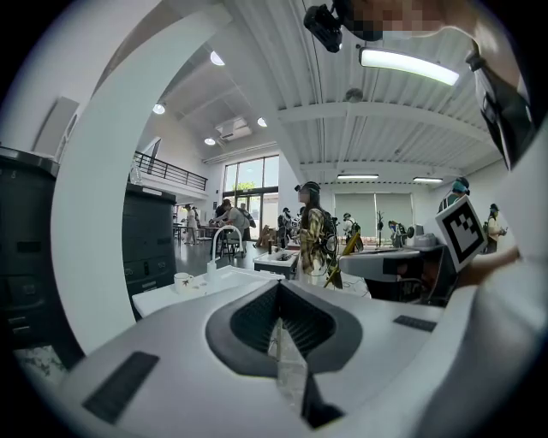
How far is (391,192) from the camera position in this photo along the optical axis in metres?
3.97

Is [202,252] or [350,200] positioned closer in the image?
[202,252]

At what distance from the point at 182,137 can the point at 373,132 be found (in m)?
6.94

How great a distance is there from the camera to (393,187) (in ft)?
12.90

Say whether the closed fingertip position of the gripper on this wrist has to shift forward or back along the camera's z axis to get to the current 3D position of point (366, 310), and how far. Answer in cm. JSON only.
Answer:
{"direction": "back", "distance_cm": 5.9}

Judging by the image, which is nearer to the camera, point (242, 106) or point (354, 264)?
point (354, 264)

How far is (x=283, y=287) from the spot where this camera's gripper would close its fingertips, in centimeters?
1.6

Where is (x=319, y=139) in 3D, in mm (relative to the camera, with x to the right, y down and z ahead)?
(879, -1608, 2347)

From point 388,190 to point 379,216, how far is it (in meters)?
1.12

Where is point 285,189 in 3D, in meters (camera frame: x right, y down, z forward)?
(0.353, -1.171, 5.209)

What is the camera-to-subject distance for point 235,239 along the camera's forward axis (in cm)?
301.3

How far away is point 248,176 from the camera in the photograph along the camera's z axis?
19.784 feet

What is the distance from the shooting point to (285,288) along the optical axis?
92 mm

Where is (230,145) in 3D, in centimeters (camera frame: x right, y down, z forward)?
(-226.0, -358.2, 563.8)

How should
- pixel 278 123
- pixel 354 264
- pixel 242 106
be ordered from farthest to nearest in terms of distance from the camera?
pixel 242 106 > pixel 278 123 > pixel 354 264

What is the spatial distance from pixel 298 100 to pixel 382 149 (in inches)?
86.30

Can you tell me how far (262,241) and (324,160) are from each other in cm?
337.9

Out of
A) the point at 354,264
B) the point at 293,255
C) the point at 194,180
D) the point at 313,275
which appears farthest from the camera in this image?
the point at 194,180

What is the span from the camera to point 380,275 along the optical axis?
11.9cm

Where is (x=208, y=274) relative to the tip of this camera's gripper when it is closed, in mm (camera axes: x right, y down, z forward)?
(-422, 289, 583)

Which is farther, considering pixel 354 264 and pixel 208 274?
pixel 208 274

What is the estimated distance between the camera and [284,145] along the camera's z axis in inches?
89.70

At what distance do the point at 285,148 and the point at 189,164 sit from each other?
17.403 ft

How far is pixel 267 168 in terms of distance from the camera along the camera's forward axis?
576.5 cm

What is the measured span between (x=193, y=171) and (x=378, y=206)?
8.28 metres

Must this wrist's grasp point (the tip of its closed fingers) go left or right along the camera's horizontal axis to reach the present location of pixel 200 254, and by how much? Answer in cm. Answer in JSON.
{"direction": "left", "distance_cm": 193.4}

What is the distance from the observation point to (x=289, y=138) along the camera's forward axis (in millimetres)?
2179
